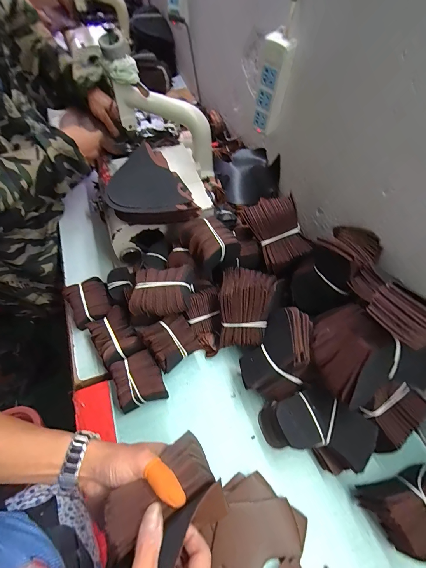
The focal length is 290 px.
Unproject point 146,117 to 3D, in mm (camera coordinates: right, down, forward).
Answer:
(-160, -400, 699)

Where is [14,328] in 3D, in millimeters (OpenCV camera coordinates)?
(-978, 217, 1427)

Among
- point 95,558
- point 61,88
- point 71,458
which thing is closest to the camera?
point 71,458

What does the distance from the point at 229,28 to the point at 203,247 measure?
2.729ft

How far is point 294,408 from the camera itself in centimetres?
43.9

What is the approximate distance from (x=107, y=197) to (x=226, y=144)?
445mm

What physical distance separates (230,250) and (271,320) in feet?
0.473

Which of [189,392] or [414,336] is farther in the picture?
[189,392]

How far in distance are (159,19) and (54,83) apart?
723 millimetres

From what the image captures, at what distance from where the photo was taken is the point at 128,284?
1.934 ft

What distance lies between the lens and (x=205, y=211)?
0.601 metres

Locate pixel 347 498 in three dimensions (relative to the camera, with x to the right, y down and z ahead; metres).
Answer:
(0.204, 0.324, 0.439)

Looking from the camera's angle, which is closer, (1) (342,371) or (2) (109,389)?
(1) (342,371)

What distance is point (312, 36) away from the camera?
1.735ft

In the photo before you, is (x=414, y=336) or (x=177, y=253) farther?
(x=177, y=253)

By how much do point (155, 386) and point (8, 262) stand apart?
1.714ft

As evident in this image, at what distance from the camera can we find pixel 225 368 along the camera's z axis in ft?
1.793

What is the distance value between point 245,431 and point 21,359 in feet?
4.445

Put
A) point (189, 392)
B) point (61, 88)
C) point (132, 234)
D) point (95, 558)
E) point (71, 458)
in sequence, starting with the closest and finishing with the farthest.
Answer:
point (71, 458), point (95, 558), point (189, 392), point (132, 234), point (61, 88)

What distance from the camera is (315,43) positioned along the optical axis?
21.26 inches

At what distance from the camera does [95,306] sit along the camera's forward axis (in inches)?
23.02

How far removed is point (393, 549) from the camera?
0.409 metres

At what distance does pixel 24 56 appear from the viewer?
2.237 feet
